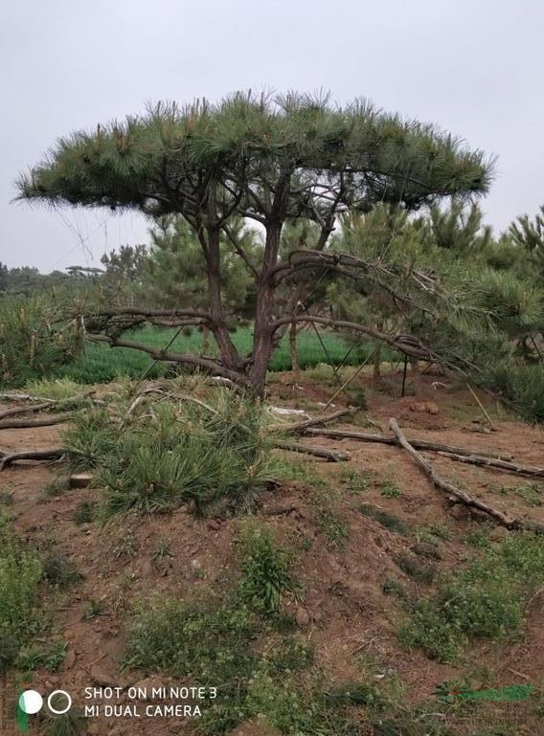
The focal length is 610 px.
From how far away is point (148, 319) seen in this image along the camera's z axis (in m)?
5.15

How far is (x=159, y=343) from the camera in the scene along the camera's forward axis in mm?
14258

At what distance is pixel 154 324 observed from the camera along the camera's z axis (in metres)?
5.30

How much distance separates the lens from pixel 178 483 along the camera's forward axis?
2.34 meters

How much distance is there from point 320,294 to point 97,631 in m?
8.61

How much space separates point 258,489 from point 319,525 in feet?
1.76

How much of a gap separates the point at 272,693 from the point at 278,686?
0.18 feet

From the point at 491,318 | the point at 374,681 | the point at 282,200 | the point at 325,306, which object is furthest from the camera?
the point at 325,306

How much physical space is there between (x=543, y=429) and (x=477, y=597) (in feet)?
3.29

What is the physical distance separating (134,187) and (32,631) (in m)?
3.53

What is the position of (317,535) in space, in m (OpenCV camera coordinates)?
(0.23, 0.85, 3.12)

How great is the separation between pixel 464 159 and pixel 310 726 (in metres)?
3.75

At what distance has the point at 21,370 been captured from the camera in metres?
2.99

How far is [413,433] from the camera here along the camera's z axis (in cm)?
702

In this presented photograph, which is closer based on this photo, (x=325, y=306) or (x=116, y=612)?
(x=116, y=612)

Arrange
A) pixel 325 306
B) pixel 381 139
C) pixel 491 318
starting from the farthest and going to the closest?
pixel 325 306 > pixel 381 139 > pixel 491 318

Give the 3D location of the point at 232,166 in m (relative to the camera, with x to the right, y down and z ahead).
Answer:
(-0.30, -1.52, 4.62)

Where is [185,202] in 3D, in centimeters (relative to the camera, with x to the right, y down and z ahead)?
(-82, -157, 580)

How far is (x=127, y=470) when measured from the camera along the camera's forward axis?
2393mm

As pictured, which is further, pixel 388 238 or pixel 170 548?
pixel 388 238

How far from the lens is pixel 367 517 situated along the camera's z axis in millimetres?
3773

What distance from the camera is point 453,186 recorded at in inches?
177

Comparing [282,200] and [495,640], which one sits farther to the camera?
[282,200]
